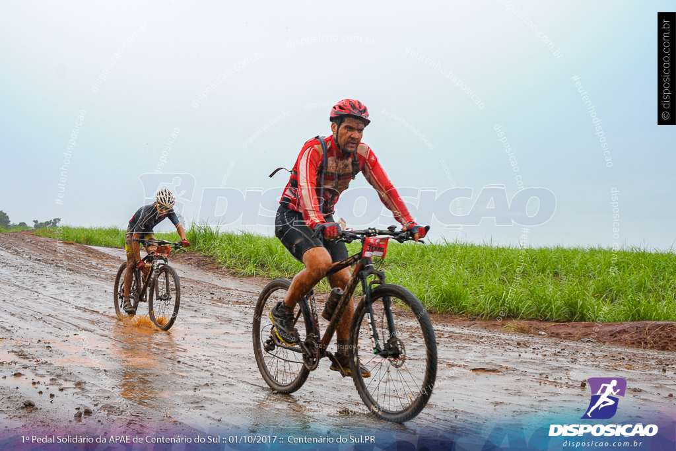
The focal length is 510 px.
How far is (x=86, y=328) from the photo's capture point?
7.25 meters

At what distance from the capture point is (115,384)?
4.63 meters

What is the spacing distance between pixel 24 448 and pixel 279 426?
5.41ft

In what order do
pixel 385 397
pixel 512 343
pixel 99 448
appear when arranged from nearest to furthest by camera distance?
pixel 99 448
pixel 385 397
pixel 512 343

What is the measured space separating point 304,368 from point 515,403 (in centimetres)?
179

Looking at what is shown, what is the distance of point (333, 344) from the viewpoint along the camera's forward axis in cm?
644

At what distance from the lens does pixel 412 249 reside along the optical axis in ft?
44.8

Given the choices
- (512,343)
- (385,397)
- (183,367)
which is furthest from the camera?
(512,343)

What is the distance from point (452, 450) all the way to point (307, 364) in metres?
1.50

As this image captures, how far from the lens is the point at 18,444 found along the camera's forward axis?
3320 millimetres

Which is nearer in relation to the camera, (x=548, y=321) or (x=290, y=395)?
(x=290, y=395)

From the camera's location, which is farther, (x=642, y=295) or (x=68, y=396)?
(x=642, y=295)

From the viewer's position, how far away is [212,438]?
136 inches

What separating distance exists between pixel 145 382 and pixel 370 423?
223cm

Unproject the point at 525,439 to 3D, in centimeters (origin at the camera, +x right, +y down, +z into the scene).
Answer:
(129, 147, 352)

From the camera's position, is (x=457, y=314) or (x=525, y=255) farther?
(x=525, y=255)

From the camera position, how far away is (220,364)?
17.7 ft

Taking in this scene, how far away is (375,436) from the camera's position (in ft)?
11.6

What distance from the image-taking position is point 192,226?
56.7ft

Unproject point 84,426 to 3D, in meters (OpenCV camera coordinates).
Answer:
(-1.80, 1.42, 3.61)

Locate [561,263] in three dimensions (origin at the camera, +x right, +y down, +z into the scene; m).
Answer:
(5.11, 0.86, 11.66)

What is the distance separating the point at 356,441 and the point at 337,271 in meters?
1.37

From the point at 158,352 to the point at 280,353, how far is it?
2.03 m
